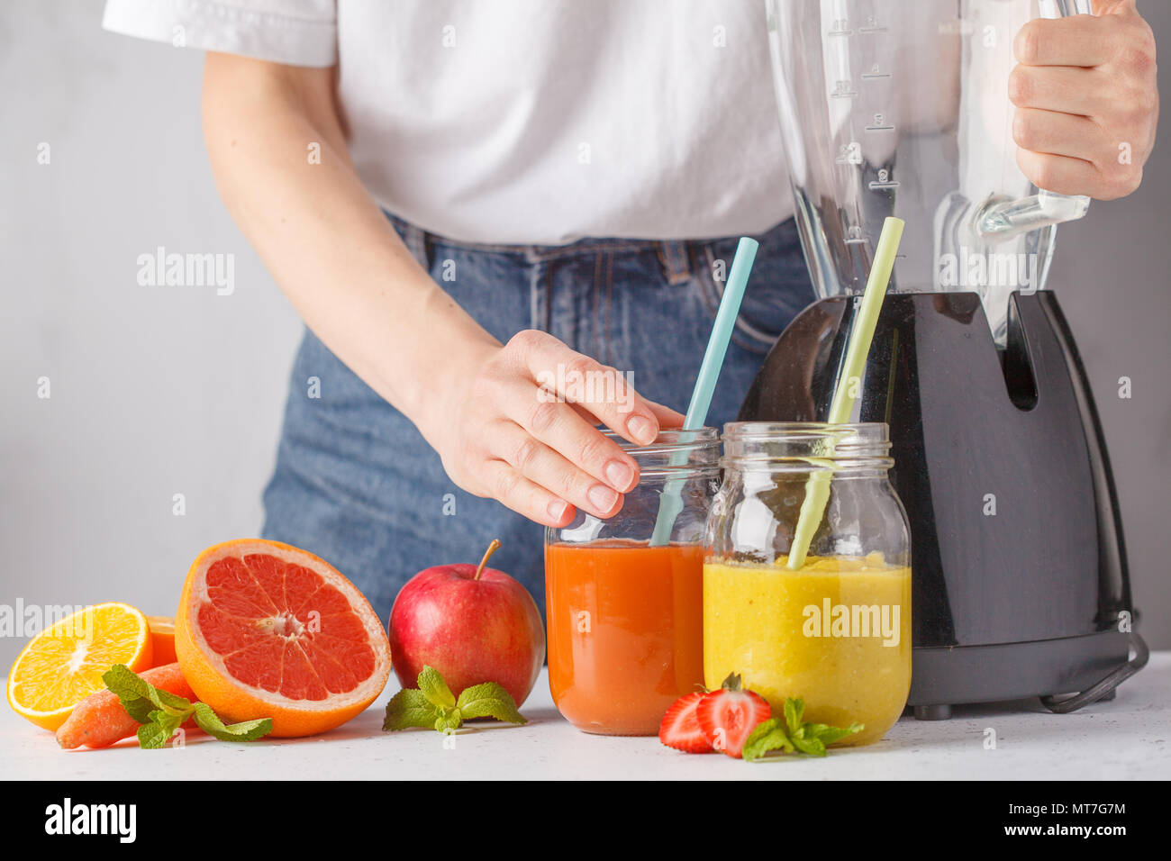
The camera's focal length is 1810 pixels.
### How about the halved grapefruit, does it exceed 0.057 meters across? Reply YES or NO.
YES

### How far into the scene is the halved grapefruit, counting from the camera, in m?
0.760 meters

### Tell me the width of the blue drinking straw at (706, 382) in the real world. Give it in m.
0.007 meters

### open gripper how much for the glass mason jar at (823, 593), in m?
0.079 meters

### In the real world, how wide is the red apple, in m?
0.068 meters

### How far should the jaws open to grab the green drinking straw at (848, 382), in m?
0.007 meters

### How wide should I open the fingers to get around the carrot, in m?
0.021 meters

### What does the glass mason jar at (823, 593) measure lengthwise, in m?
0.125 meters

